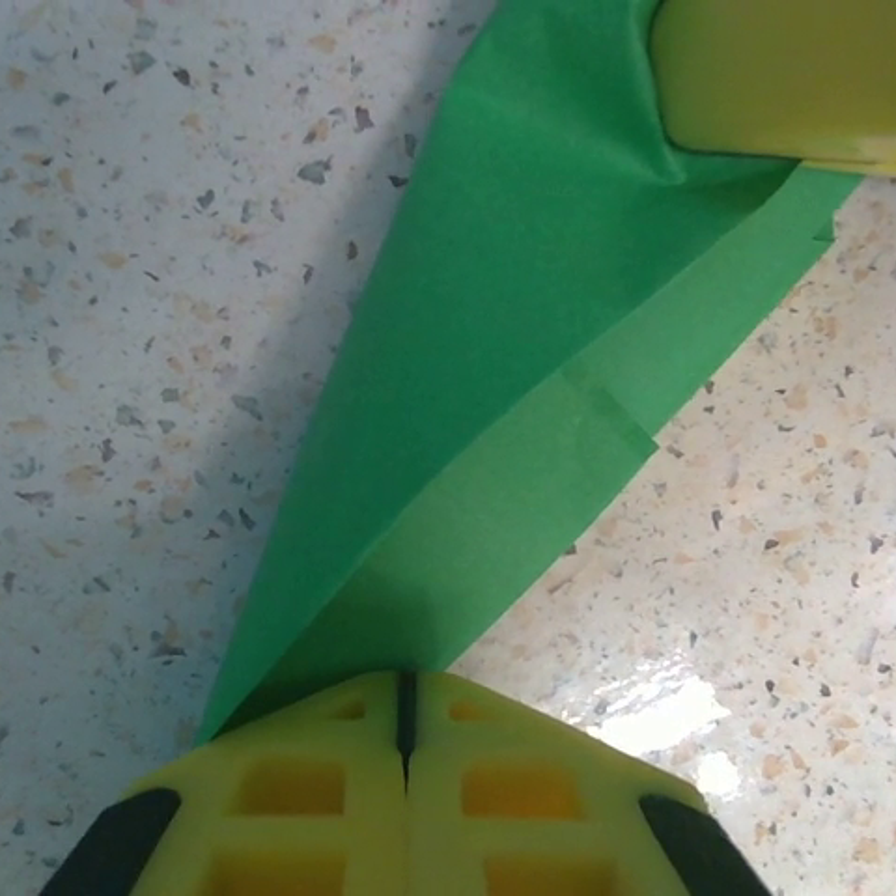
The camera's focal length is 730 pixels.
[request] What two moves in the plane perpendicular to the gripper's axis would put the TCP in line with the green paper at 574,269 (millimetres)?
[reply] Right: 20 mm, up: 51 mm.
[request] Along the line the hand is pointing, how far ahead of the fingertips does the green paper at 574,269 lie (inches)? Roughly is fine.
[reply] Approximately 1 in.
